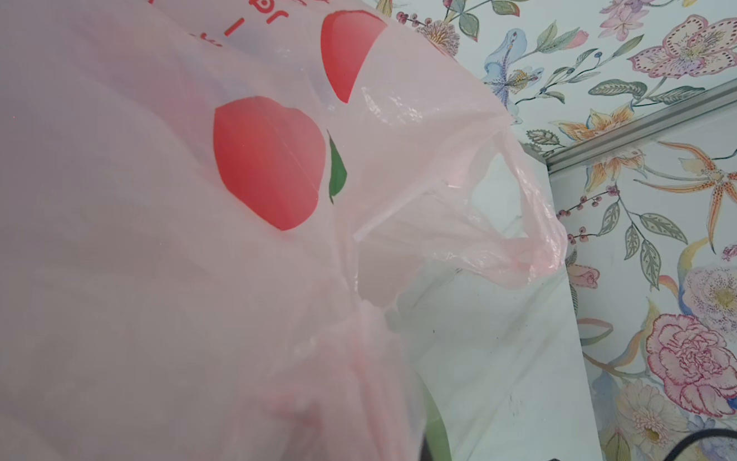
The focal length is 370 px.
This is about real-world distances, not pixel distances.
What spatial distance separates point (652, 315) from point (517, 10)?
579 millimetres

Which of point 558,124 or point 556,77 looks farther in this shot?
point 558,124

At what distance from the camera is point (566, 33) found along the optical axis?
0.550 metres

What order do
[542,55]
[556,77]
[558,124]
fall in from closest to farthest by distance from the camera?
[542,55] → [556,77] → [558,124]

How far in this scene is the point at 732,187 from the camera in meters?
0.614

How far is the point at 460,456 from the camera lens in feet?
1.439

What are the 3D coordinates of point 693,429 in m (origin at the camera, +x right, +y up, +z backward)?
(0.554, -0.315, -0.614)

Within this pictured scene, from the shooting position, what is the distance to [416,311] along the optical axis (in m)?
0.449

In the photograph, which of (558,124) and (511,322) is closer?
(511,322)

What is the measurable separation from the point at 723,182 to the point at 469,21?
0.542 meters

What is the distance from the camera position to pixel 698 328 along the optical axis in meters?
0.627

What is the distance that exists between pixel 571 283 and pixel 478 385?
452 mm

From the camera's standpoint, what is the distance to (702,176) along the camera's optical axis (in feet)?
2.133

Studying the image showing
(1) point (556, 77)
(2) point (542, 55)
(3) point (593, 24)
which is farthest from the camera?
(1) point (556, 77)

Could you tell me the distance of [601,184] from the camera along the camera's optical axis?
78.9 cm

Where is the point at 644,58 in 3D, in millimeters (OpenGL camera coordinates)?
(467, 271, -584)

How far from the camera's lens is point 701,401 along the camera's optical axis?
0.610m

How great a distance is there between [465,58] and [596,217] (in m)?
0.460

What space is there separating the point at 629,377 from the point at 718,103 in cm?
50.6

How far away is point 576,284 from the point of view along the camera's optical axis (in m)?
0.801

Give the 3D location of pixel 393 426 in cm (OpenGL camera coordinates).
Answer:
(0.6, -4.0, -8.4)

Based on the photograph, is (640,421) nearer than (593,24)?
No

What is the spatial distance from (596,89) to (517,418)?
1.822 feet
